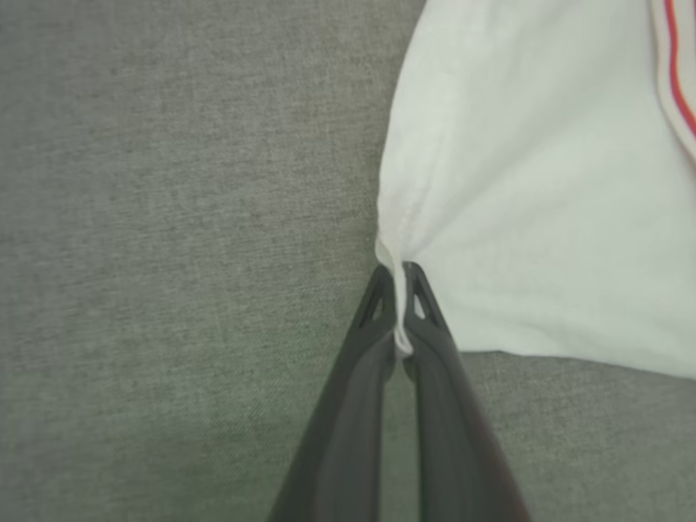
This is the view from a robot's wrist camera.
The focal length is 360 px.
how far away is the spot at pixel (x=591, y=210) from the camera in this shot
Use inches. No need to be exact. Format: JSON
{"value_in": 4}
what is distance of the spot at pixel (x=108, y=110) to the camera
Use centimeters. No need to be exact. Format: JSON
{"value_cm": 11}
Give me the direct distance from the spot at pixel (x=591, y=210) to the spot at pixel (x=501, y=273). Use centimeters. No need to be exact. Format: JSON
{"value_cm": 4}
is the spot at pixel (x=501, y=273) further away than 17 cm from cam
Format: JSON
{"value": false}
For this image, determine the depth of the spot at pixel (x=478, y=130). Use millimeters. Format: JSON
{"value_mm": 103}
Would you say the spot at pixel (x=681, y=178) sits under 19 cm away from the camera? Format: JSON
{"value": true}
